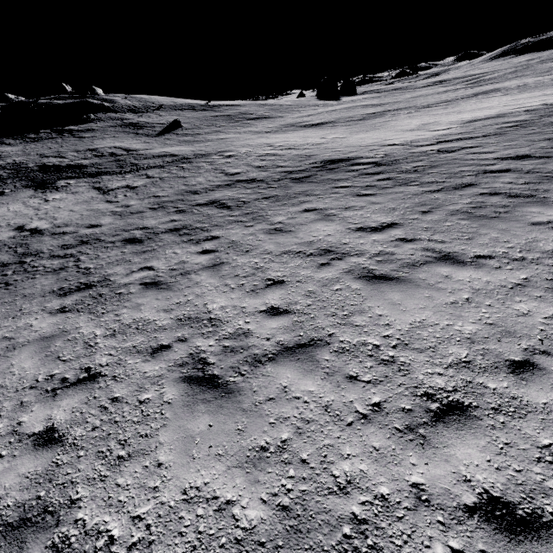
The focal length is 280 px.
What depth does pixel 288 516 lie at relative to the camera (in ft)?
9.45

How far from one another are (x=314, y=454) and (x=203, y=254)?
6.69 metres

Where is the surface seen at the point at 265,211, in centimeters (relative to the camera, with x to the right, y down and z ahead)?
(-44, -263, 1114)

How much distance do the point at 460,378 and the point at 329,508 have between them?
243 cm

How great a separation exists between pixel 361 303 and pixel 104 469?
4756 millimetres

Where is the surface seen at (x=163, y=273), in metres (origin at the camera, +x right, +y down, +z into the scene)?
(-3.29, -0.09, 8.08)

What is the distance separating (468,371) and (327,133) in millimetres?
27657

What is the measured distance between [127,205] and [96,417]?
13.6 m

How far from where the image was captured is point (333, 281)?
6.28 meters

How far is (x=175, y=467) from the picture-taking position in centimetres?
348

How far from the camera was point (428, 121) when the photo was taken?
23516mm

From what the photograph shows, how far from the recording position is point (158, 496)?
10.6 ft

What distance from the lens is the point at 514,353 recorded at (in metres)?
3.99

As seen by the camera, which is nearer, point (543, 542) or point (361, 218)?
point (543, 542)

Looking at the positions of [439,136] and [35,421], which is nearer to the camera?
[35,421]

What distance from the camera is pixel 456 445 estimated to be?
3.16 meters

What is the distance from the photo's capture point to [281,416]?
3.81m

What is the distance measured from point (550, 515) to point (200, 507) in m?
3.45

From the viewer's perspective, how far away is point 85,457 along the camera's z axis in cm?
379

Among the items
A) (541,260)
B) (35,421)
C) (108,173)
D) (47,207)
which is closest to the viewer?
(35,421)

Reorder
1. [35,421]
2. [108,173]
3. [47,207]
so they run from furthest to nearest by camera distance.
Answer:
1. [108,173]
2. [47,207]
3. [35,421]

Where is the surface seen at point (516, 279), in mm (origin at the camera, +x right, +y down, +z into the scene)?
(4610, 58, 5316)

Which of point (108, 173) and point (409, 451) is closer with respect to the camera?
point (409, 451)
